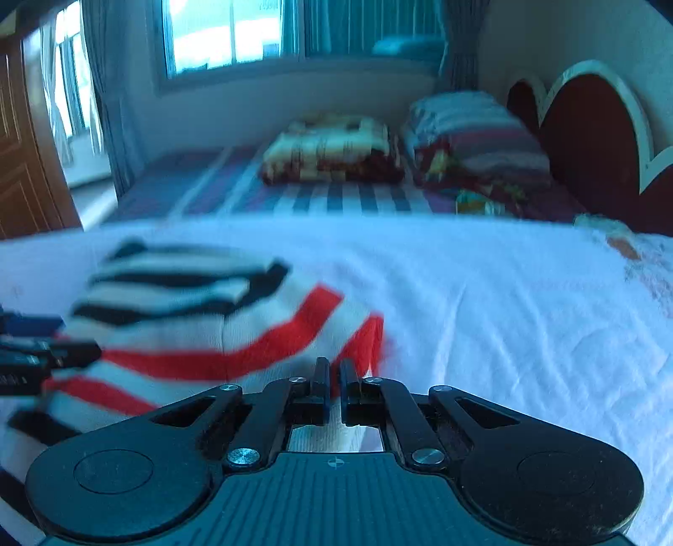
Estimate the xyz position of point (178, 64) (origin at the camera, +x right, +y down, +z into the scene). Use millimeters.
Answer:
(-932, -1328, 1291)

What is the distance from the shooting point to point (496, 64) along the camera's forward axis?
1175mm

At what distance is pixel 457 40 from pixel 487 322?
1.64 meters

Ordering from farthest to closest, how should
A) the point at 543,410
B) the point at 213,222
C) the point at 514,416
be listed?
the point at 213,222 → the point at 543,410 → the point at 514,416

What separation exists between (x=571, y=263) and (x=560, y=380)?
0.551ft

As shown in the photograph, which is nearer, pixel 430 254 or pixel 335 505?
pixel 335 505

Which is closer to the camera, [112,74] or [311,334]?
[311,334]

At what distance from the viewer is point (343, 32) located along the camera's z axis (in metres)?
1.28

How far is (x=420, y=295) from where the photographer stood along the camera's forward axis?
0.24m

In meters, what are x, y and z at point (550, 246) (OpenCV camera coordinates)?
(0.241, -0.050, 0.293)

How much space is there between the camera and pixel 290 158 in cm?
100.2

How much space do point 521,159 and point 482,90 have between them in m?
0.74

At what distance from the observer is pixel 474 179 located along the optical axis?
96.8 cm

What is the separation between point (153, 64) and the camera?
3.813 ft

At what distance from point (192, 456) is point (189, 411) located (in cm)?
2.3

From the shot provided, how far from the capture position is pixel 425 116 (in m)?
1.16

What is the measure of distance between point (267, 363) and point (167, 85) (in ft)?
6.08

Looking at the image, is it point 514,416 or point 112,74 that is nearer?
point 514,416

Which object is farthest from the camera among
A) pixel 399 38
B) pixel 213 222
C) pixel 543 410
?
pixel 399 38

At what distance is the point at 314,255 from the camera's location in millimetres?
277

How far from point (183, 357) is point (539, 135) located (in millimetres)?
1599

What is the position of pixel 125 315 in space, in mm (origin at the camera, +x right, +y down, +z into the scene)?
(-148, 17, 181)

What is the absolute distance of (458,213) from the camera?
87.8 cm
